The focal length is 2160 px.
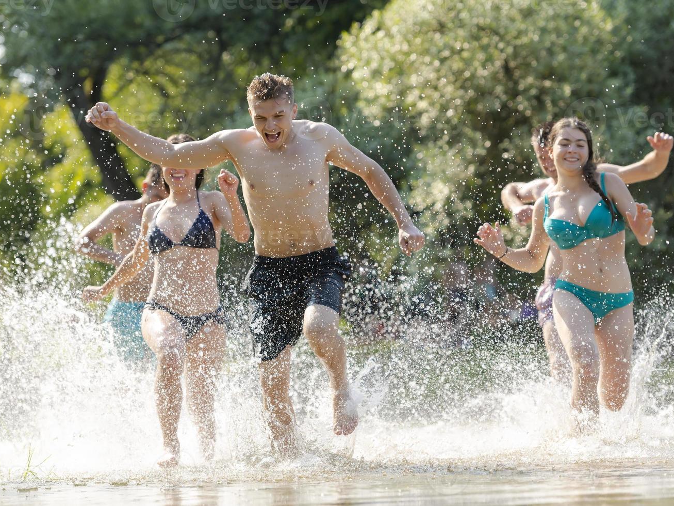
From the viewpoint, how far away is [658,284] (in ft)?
93.2

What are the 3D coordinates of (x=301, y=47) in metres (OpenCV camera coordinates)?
(-0.65, -3.82, 40.22)

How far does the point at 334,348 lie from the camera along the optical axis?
33.9 ft

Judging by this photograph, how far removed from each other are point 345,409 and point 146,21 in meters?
30.1

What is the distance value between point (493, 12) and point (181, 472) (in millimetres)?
19861

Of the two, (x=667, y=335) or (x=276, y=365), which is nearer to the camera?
(x=276, y=365)

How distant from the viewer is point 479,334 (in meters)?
28.6

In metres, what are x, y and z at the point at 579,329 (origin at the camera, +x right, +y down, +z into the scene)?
(1.28, 0.40, 11.39)

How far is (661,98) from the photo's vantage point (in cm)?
3162

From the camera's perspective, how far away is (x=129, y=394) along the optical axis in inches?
501

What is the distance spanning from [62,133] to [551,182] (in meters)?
39.9

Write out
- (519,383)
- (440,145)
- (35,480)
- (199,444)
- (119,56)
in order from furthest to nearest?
(119,56) > (440,145) > (519,383) > (199,444) > (35,480)

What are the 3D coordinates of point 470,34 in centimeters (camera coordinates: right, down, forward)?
(181, -297, 2937)

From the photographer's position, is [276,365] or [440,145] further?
[440,145]

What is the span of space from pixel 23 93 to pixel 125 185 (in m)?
3.42

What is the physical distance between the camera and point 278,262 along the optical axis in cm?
1124

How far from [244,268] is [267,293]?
1868cm

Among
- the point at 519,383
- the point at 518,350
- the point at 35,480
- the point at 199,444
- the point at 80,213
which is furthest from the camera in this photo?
the point at 80,213

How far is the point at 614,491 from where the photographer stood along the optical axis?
7449mm

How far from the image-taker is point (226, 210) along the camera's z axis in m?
12.3

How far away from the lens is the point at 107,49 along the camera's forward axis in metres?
40.5

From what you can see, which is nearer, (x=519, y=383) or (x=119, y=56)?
(x=519, y=383)

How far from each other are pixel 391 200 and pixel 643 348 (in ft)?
36.5
